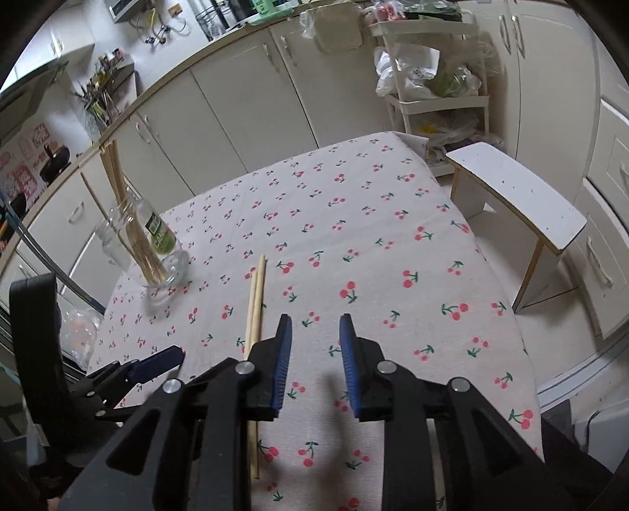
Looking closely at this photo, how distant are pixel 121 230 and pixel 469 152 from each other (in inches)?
28.57

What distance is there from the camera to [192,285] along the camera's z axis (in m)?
0.253

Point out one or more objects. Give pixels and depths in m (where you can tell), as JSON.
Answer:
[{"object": "jar", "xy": [153, 252], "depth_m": 0.244}, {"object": "white shelf cart", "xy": [436, 102], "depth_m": 0.580}, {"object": "small white bench", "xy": [523, 197]}, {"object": "loose chopsticks", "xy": [254, 311], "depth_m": 0.198}]

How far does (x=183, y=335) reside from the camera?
209 mm

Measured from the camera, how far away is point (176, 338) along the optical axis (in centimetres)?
21.0

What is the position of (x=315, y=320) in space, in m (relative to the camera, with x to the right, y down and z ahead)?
(-0.001, 0.042, 0.176)

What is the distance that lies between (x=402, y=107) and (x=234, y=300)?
2.486ft

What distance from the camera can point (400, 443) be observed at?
0.046 metres

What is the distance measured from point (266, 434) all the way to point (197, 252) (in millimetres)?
237

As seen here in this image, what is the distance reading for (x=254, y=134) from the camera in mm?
959

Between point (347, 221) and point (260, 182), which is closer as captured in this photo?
point (347, 221)

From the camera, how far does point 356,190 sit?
0.819 ft

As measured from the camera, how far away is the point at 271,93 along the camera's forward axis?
31.48 inches

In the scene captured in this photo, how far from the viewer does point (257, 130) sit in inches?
37.15

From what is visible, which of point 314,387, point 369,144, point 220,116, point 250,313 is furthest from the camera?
point 220,116

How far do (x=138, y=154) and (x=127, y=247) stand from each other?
1.216 metres

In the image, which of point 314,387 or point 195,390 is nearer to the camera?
point 195,390

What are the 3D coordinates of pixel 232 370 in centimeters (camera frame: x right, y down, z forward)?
(-2.9, 3.7, 7.6)
